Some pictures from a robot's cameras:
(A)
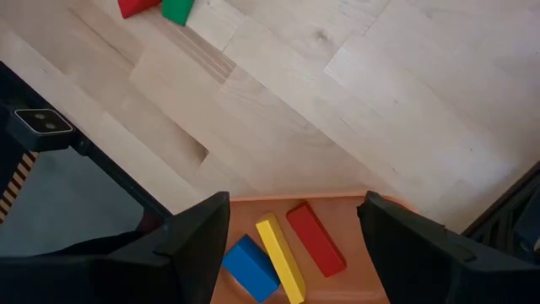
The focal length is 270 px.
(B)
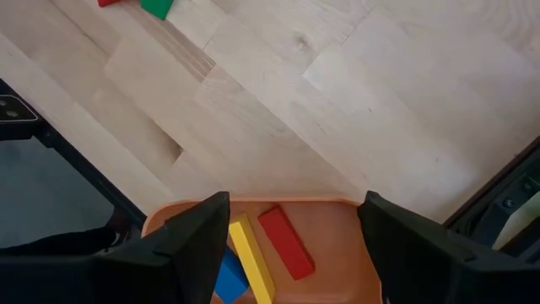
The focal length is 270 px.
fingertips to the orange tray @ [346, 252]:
2.6 in right, 5.6 in down, 5.3 in forward
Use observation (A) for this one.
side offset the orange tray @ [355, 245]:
3.0 in right
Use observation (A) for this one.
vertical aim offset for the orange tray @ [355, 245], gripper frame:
5.2 in down
